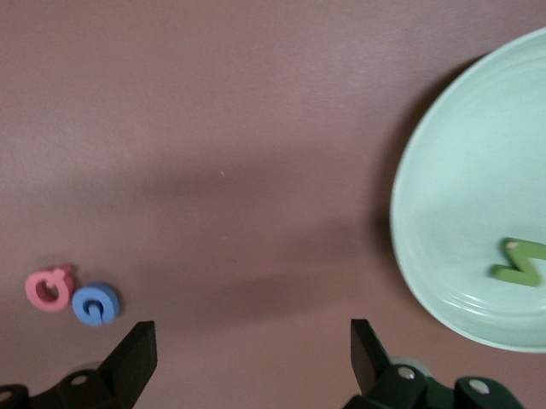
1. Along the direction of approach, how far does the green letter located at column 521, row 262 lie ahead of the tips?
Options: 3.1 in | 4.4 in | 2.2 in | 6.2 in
2.2 in
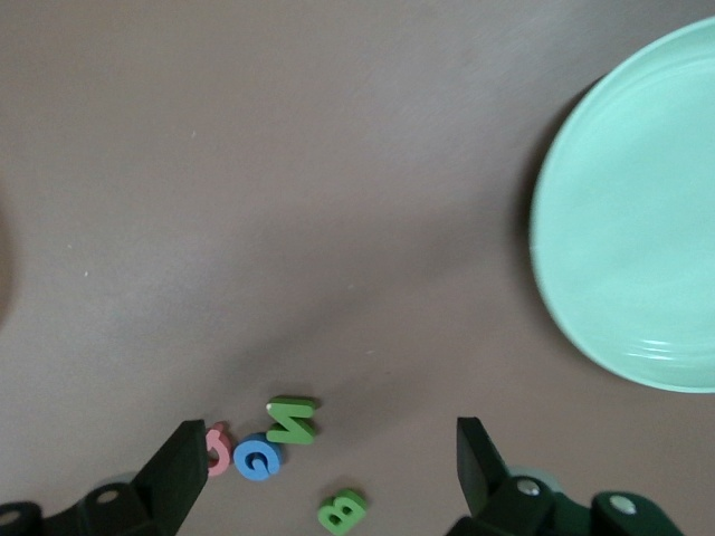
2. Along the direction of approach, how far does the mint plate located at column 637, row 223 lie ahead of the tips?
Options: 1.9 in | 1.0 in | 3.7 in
3.7 in
